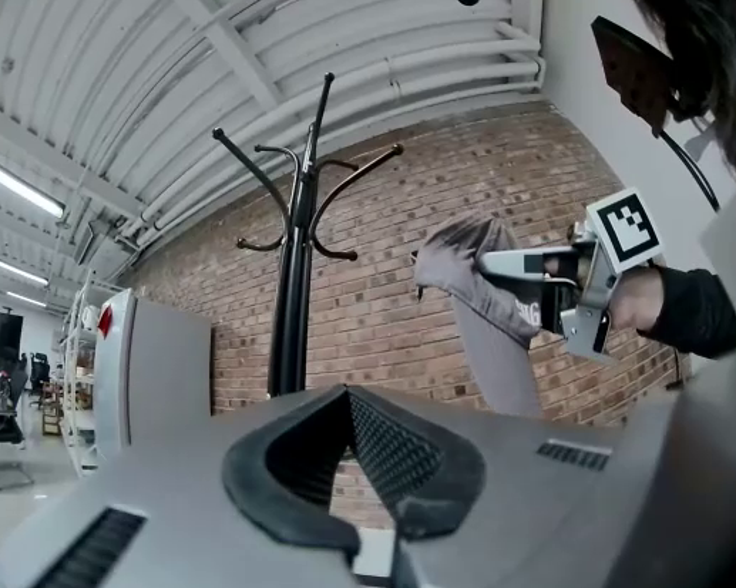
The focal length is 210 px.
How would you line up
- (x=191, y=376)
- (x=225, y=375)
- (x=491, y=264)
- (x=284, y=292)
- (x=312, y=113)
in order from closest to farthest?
(x=491, y=264)
(x=284, y=292)
(x=191, y=376)
(x=225, y=375)
(x=312, y=113)

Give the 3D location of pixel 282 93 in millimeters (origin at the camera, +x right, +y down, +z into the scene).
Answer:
(-614, -1524, 1169)

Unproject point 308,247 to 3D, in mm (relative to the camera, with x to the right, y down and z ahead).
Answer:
(-102, -81, 354)

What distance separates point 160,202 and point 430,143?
2.277m

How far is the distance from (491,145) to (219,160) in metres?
1.884

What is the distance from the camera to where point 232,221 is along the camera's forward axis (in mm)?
1491

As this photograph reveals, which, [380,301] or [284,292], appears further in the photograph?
[380,301]

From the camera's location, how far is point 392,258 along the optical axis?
1.043 metres

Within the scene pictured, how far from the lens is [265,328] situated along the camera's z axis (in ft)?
3.625

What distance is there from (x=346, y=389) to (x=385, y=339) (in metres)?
0.855

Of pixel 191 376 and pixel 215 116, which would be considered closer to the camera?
pixel 191 376

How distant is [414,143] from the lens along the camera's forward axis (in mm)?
1249

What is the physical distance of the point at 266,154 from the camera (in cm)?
130.6

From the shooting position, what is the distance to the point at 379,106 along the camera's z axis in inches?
45.13

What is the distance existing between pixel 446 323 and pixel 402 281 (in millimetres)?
275

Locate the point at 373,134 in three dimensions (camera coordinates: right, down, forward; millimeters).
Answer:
(62, -1182, 1368)

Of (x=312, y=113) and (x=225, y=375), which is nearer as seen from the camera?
(x=225, y=375)

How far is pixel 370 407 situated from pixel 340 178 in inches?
58.21

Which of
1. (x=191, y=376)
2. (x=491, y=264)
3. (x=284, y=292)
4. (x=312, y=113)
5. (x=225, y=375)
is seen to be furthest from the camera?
(x=312, y=113)

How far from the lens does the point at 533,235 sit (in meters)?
0.891

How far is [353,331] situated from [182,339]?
0.949m

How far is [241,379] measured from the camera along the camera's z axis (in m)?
1.050

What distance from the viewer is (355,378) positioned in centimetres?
91.6
